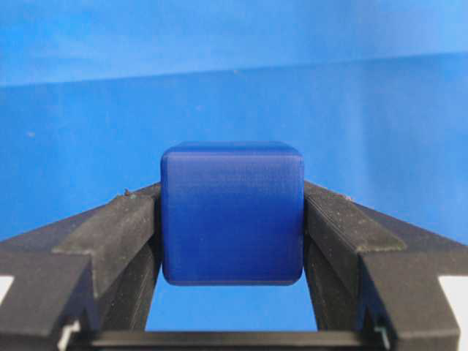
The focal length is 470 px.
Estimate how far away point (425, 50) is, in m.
0.358
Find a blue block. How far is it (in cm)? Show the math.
Pixel: (232, 212)
Endpoints: (161, 213), (303, 213)
Apparent size = 303 - 161 = 142 px
True size ≈ 4.0 cm
Depth = focal length * true size / apparent size = 470 * 4.0 / 142 = 13.2 cm
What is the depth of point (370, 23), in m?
0.358
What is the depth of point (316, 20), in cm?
35.8
